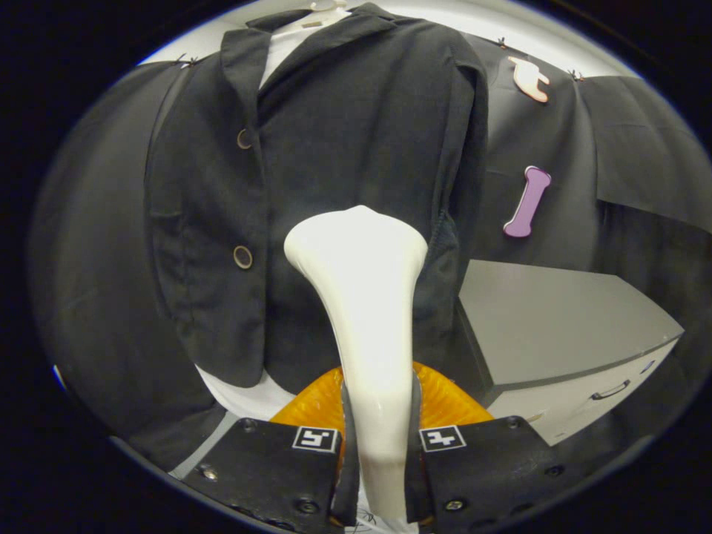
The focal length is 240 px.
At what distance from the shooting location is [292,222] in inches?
7.23

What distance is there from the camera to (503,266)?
1.269 ft

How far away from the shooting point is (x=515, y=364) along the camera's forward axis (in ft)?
0.511

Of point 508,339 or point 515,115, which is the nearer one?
point 508,339

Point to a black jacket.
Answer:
(348, 148)

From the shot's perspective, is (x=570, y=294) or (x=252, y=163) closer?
(x=252, y=163)

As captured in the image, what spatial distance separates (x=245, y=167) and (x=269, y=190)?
3.7 cm

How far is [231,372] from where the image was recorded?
0.226 meters

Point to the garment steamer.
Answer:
[367, 326]

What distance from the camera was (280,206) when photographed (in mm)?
182

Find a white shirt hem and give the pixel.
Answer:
[241,397]

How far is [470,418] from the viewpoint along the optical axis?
2.61 inches

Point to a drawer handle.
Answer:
[612, 392]

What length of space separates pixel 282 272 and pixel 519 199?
2.647ft

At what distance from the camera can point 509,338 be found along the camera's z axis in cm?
19.2

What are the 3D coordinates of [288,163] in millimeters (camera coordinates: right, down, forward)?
(-57, -95, 171)

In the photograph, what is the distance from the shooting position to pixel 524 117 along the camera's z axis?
1.612 ft

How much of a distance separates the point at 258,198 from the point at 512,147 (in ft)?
2.617

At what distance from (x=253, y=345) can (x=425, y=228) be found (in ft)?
0.689

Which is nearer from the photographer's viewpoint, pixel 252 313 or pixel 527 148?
pixel 252 313

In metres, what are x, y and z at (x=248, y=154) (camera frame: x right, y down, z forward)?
(-0.096, -0.109, 0.167)
